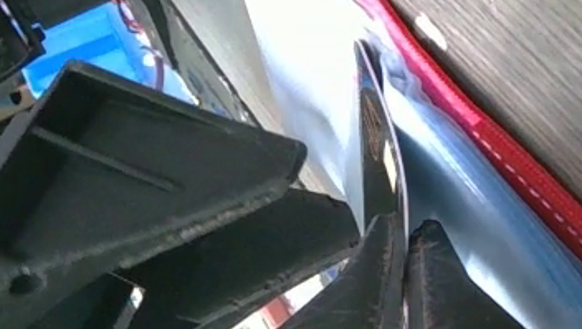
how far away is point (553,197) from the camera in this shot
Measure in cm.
Maybe 11.3 cm.
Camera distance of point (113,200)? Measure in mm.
Approximately 209 mm.
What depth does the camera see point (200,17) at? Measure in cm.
I'd say 35.5 cm.
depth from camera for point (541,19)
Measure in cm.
About 9.4 cm.
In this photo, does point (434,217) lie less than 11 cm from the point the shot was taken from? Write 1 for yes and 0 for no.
0
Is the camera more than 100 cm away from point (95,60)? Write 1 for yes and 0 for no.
0
